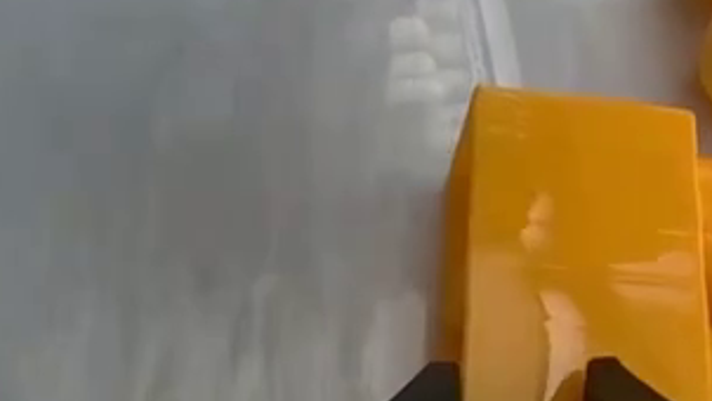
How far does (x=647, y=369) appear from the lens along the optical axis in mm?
98

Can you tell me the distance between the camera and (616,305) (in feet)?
0.334

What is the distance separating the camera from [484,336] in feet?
0.331

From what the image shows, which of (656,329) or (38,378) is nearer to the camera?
(656,329)

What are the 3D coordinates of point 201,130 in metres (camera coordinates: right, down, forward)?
(-0.028, -0.012, 0.146)

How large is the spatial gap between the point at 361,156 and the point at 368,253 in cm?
1.9

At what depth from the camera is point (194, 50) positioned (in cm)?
15.3

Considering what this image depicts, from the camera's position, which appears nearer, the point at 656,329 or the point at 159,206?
the point at 656,329

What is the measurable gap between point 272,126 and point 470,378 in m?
0.067

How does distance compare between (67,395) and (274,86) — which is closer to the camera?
(67,395)

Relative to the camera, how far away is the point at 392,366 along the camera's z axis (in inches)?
5.04

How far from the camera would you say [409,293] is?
0.133 metres

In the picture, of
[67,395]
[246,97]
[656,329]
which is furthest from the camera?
[246,97]

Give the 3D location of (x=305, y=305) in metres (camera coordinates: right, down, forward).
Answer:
(-0.008, 0.018, 0.132)

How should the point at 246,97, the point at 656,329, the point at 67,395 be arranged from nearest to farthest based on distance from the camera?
the point at 656,329, the point at 67,395, the point at 246,97

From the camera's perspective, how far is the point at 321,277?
0.134 m

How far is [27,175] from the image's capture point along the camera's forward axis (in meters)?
0.142

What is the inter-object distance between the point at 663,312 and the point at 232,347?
70mm

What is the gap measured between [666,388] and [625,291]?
0.014 meters

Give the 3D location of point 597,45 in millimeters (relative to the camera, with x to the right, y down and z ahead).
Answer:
(49, -31, 154)

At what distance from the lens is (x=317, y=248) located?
0.137m

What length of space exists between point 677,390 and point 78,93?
11.5 centimetres

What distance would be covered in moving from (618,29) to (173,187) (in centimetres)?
9.3
